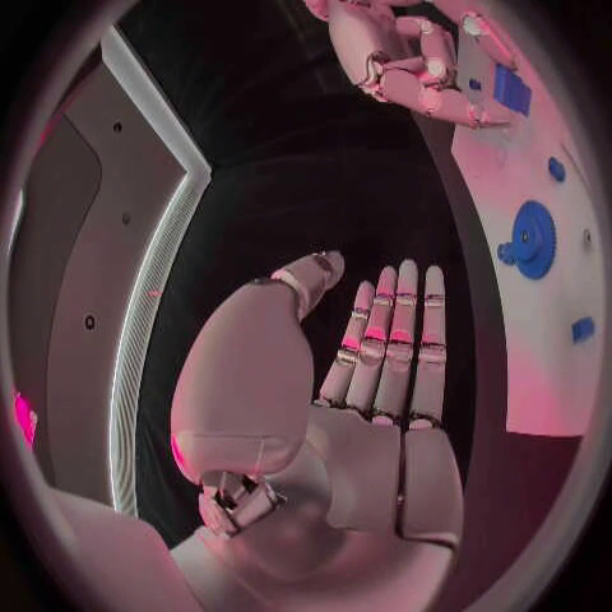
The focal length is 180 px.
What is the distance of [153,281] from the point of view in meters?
0.960

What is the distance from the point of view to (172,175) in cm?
101.9

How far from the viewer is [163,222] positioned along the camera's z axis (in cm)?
99.3

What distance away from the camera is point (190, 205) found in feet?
3.790

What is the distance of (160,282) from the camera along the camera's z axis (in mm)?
997

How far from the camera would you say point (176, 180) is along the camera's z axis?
3.450 ft

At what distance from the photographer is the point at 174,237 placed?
1071 mm
